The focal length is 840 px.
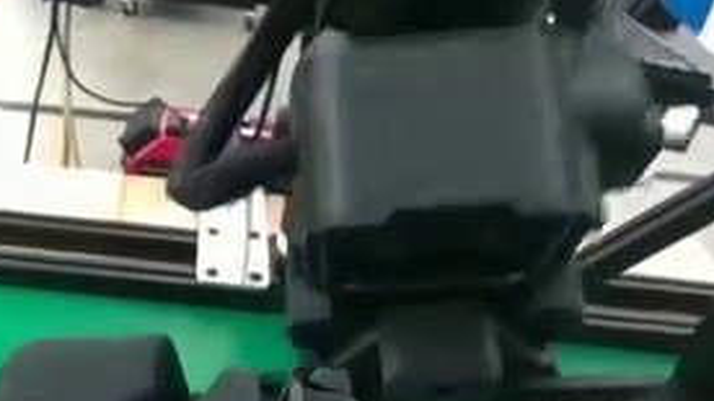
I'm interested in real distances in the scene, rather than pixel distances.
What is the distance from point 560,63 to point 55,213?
51.0 cm

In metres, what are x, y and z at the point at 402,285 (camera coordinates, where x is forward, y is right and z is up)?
(0.180, 0.009, -0.018)

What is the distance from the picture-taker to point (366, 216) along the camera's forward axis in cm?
15.4

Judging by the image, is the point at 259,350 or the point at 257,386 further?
the point at 259,350

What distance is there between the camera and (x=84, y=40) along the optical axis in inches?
125.67

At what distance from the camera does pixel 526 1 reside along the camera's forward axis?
7.83 inches

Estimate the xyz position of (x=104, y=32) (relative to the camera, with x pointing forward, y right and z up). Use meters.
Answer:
(3.310, -1.020, 0.682)

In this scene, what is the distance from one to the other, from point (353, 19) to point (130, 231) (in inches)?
16.95

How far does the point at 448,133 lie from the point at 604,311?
50.8cm

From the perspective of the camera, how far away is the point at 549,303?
7.31 inches

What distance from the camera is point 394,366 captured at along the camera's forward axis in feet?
0.585

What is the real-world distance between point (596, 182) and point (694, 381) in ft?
0.174

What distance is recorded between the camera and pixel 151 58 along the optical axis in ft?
10.320

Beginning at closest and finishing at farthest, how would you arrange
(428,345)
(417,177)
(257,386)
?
(257,386) < (417,177) < (428,345)

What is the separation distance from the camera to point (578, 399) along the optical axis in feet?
0.600

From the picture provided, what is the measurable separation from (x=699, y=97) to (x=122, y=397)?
2.819 feet

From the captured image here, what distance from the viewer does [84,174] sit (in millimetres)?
672

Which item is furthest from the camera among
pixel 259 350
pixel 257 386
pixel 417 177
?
pixel 259 350

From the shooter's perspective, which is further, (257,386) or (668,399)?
(668,399)

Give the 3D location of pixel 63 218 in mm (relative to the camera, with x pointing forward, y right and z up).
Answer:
(594, -217, -13)

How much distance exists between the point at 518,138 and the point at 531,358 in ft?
0.182

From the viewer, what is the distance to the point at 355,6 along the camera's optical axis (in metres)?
0.200

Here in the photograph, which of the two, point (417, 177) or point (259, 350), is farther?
point (259, 350)
